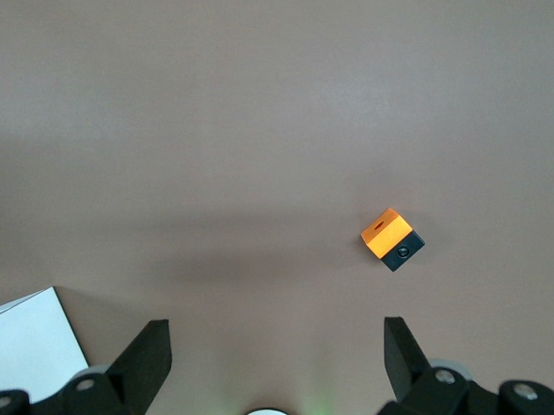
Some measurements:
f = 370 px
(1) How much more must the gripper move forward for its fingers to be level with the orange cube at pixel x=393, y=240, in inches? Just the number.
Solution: 16.1
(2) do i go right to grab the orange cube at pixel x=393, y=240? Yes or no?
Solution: yes
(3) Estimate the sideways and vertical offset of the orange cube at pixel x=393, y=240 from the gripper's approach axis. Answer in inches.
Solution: 6.4 right; 2.7 down
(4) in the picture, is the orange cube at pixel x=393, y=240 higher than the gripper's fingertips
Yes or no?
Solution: yes
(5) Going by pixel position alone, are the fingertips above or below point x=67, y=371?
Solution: above
